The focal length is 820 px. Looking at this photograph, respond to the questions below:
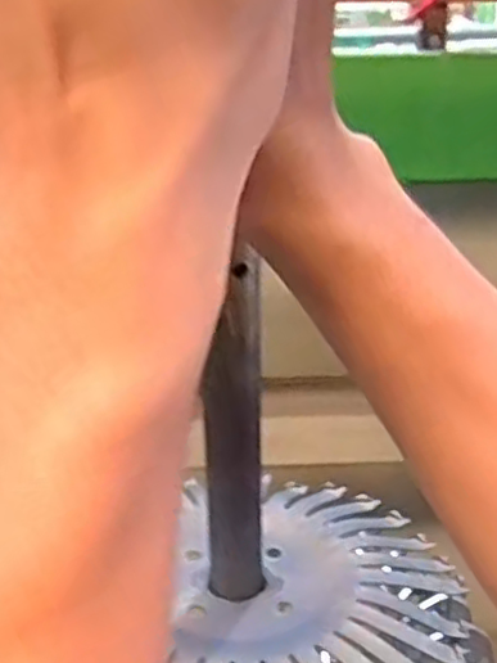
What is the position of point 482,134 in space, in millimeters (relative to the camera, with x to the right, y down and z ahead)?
(151, -125, 543)

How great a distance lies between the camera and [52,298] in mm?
157

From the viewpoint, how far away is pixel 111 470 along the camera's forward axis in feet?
0.49

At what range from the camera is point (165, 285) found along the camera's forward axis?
0.16 meters

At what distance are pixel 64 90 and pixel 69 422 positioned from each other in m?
0.06

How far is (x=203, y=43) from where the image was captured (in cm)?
15.6

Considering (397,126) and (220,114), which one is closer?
(220,114)

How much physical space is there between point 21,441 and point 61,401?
11 millimetres

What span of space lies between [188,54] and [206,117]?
0.037ft

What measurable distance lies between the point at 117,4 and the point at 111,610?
0.11 meters

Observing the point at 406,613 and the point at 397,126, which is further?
the point at 397,126

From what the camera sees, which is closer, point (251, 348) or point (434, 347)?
point (434, 347)

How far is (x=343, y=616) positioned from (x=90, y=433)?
0.23m

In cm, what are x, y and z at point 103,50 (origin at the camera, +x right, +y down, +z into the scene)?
(-2.5, -4.9, 15.3)

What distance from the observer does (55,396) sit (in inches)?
5.97

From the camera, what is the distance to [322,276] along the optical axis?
0.24 m

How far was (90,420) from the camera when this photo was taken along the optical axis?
149 millimetres

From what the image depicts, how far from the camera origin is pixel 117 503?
6.00 inches

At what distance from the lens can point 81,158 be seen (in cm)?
15.7

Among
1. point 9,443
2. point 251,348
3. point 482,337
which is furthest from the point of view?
point 251,348

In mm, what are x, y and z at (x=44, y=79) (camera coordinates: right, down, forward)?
(-36, -44, 154)

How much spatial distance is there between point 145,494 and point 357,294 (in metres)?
0.11

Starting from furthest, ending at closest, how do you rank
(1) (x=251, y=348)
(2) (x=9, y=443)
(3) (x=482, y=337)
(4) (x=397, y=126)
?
(4) (x=397, y=126) → (1) (x=251, y=348) → (3) (x=482, y=337) → (2) (x=9, y=443)
